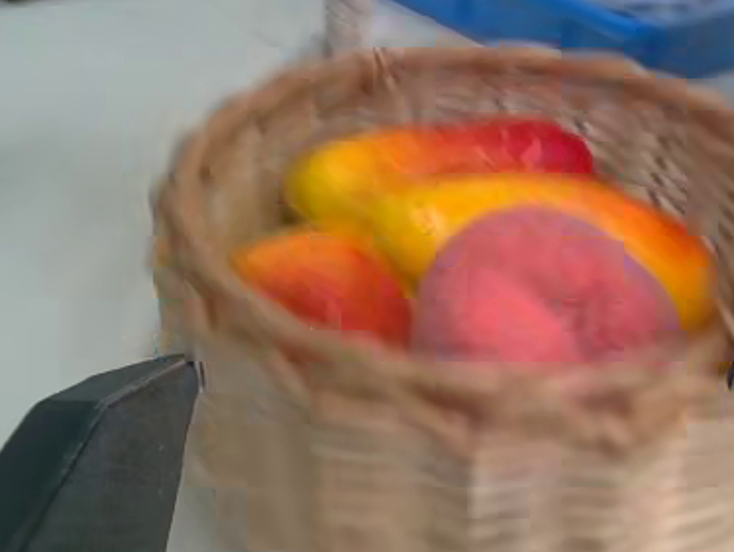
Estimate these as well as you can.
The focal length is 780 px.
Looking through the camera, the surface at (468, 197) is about ten inches away.
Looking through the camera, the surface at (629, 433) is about six inches away.
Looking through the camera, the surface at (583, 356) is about seven inches away.
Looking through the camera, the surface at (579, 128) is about twelve inches away.
